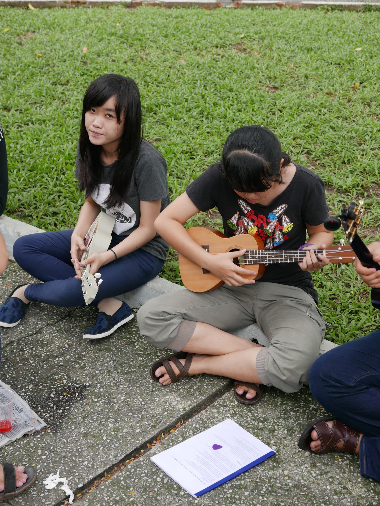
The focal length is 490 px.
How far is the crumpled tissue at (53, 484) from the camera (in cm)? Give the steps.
Endpoints: (49, 475), (72, 503)
Actual size ≈ 15.5 cm
Apparent size = √((72 - 49)² + (503 - 475)²) = 36 px
Distance = focal length · actual size / apparent size = 490 · 15.5 / 36 = 211.0 cm
